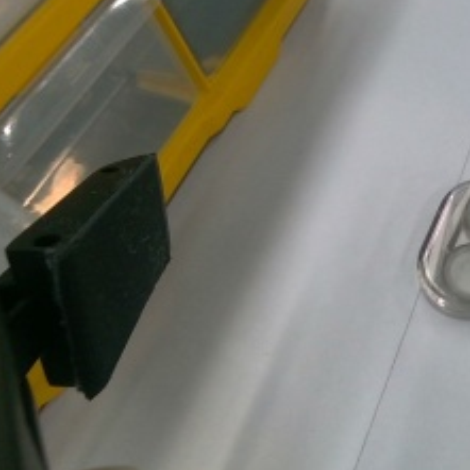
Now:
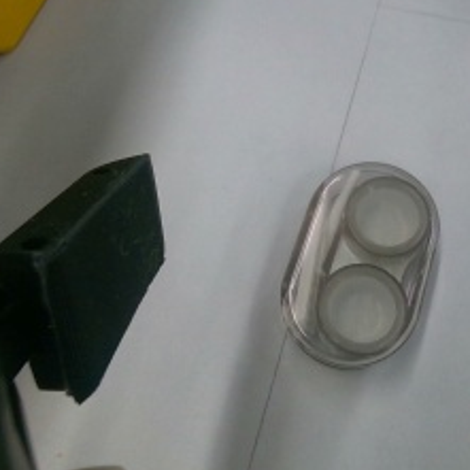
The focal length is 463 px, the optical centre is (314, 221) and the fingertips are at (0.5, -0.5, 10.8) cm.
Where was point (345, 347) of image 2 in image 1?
[461, 296]
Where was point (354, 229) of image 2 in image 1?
out of view
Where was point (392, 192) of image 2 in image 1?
out of view
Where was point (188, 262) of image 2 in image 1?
[351, 244]
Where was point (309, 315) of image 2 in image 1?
[437, 274]
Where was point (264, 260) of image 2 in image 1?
[405, 245]
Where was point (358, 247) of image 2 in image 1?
out of view
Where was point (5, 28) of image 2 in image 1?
[244, 95]
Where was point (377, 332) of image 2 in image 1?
out of view
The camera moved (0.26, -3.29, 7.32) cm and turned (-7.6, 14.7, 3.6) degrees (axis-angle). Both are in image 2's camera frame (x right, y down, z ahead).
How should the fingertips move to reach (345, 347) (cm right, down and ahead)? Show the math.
In image 1: (461, 296)
Lens distortion: small
Without the rotation = (461, 296) rotated by (7.6, -14.7, -3.6) degrees = (339, 226)
Parallax in y = 226 − 347 = -121 px
Pixels from centre = 226 − 221 = 5 px
Depth = (focal length × move down − pixels from centre × move ahead) ÷ parallax = (463 × (-3.29) − 5 × 7.32) ÷ (-121) = (-1523.27 − 36.6) ÷ (-121) = -1559.87 ÷ (-121) = 12.9 cm
Right of the camera = (x − centre x) × depth ÷ focal length = (345 − 314) × 12.9 ÷ 463 = 0.9 cm
Down from the camera = (y − centre y) × depth ÷ focal length = (347 − 221) × 12.9 ÷ 463 = 3.5 cm
From the fingertips = (right, down, depth) − fingertips = (0.9, 3.5, 12.9) − (0.5, -0.5, 10.8) = (0.4, 4.0, 2.1) cm
Is that point where the fingertips would close? no
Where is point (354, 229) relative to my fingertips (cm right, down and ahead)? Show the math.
In image 1: out of view, so can't triangulate
Depth ≈ 14.1 cm
Right of the camera = (x − centre x) × depth ÷ focal length = (354 − 314) × 14.1 ÷ 463 = 1.2 cm
Down from the camera = (y − centre y) × depth ÷ focal length = (229 − 221) × 14.1 ÷ 463 = 0.2 cm
From the fingertips = (right, down, depth) − fingertips = (1.2, 0.2, 14.1) − (0.5, -0.5, 10.8) = (0.7, 0.7, 3.3) cm
Is that point where the fingertips would close? no
